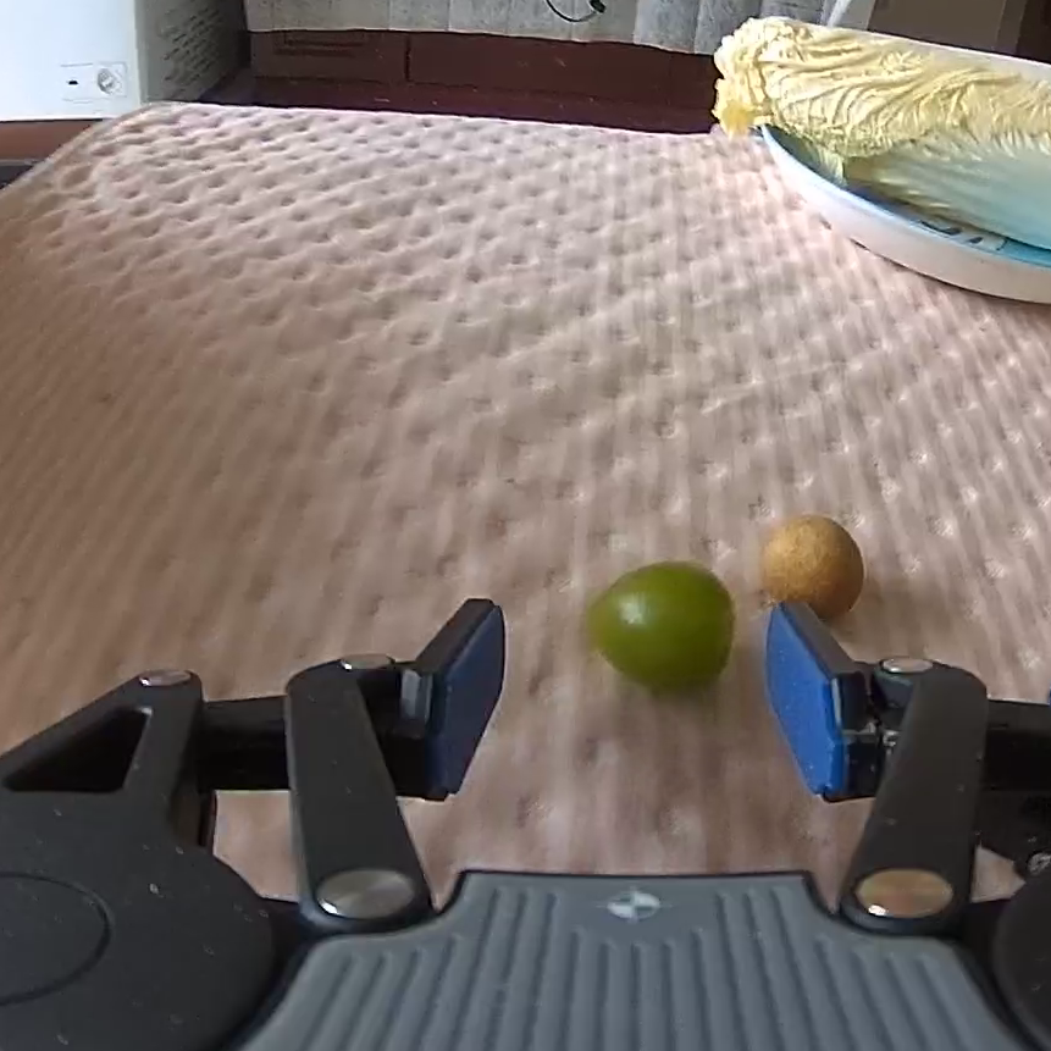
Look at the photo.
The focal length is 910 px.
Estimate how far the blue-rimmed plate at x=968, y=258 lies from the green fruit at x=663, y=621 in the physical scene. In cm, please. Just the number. 20.9
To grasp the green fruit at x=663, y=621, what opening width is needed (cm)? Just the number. 2.9
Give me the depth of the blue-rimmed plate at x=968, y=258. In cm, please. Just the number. 31.9
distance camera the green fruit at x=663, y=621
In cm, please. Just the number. 17.5
